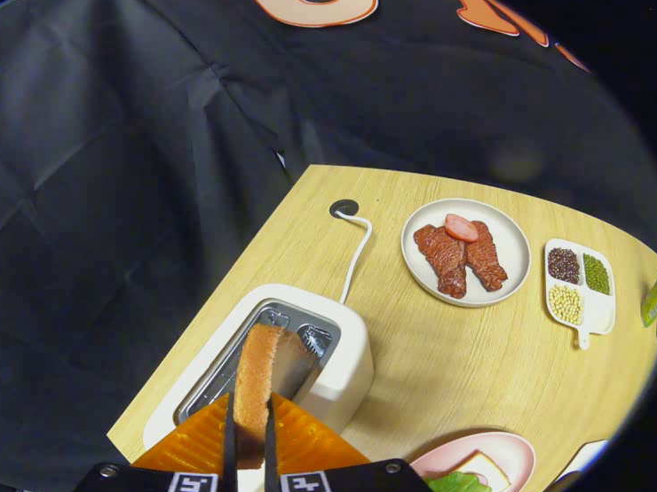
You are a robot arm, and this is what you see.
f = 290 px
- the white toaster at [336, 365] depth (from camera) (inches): 7.2
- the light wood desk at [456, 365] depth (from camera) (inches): 12.2
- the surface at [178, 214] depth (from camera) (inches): 29.4
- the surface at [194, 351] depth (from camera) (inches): 15.4
